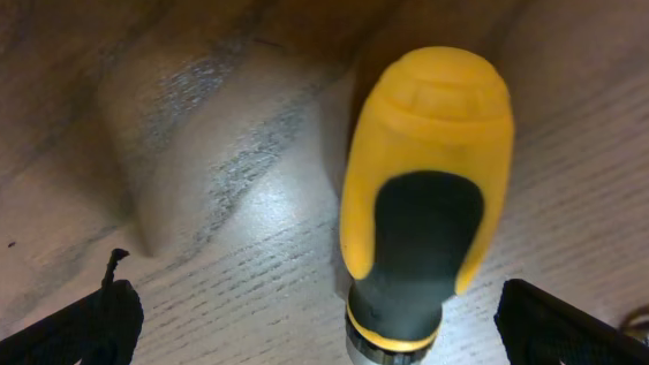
Find out if the spot at (121,132) is farther than 49 millimeters from the camera
A: No
B: Yes
Answer: B: Yes
Give me the direct distance from the spot at (8,149) to the spot at (529,165).
A: 126 millimeters
B: 218 millimeters
Answer: A: 126 millimeters
Identify whichever of the spot at (518,225) and the spot at (206,8) lies farther from the camera.
A: the spot at (518,225)
B: the spot at (206,8)
Answer: A: the spot at (518,225)
Estimate how far from the lens the spot at (96,204) is.
A: 96 millimeters
B: 53 millimeters
Answer: A: 96 millimeters
Report the depth value at the spot at (572,207).
A: 101 millimeters
B: 201 millimeters
Answer: A: 101 millimeters
